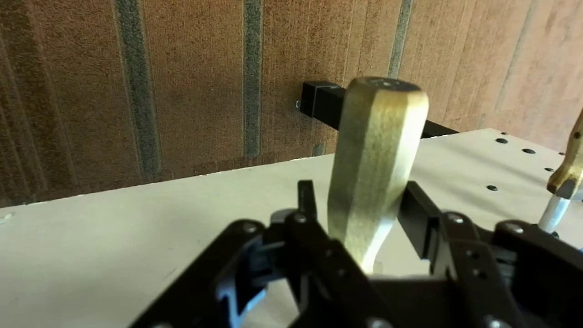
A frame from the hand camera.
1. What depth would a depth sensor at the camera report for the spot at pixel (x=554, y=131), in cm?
250.2 cm
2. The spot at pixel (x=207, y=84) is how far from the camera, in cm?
94.2 cm
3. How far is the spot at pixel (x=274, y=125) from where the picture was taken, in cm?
111.5 cm
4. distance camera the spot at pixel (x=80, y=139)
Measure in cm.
82.7 cm
